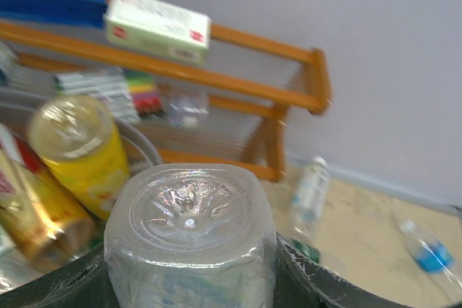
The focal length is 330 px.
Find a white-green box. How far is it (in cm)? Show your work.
Pixel: (150, 26)
Edge pixels: (105, 14), (209, 40)
Apparent size = √((209 − 105)² + (40 − 14)²) = 107 px
True size ≈ 11.6 cm
Distance = focal length × true size / apparent size = 330 × 11.6 / 107 = 35.8 cm
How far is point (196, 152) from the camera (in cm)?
53.4
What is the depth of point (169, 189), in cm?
13.0
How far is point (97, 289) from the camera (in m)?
0.098
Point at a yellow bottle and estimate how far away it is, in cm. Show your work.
Pixel: (72, 132)
Edge pixels: (56, 177), (116, 128)
Apparent size = √((116 − 56)² + (177 − 128)²) = 77 px
True size ≈ 6.3 cm
Distance = focal length × true size / apparent size = 330 × 6.3 / 77 = 27.0 cm
